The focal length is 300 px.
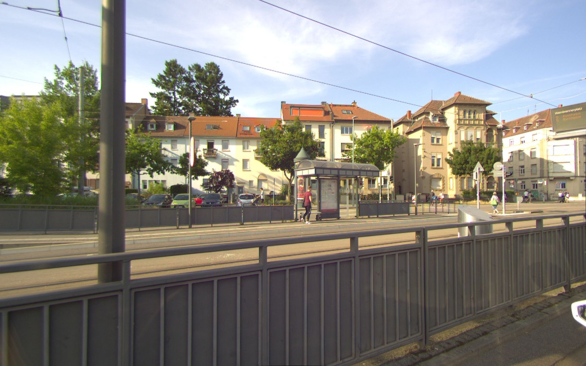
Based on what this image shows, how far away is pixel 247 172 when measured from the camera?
158 ft

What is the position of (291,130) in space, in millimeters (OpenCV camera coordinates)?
(-422, -6812, 38540)

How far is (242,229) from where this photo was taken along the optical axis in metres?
11.0

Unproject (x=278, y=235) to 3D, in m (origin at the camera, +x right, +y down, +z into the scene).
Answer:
(-0.59, 1.68, 10.48)

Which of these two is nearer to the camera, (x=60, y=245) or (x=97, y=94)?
(x=97, y=94)

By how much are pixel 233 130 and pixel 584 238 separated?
47.5 metres

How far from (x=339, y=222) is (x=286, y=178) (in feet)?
117

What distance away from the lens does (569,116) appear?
24.9ft

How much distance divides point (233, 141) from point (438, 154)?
1370 inches

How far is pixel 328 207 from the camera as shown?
1669 cm

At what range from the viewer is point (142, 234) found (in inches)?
376

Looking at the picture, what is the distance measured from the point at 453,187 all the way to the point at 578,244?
50.9 meters

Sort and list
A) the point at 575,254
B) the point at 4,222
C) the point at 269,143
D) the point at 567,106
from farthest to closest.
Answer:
1. the point at 269,143
2. the point at 4,222
3. the point at 567,106
4. the point at 575,254

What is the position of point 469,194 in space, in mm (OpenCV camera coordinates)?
(26853, 1377, 46370)

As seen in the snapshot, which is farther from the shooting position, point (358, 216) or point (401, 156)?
point (401, 156)

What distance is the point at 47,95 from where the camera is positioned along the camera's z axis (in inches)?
1308

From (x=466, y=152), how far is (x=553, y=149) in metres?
34.1

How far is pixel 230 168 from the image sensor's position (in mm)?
47940

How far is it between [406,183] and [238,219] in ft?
159

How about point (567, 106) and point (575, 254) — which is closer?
point (575, 254)

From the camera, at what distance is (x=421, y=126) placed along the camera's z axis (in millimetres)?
51618

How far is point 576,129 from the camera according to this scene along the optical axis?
7535 mm

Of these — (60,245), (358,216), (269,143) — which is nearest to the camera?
(60,245)
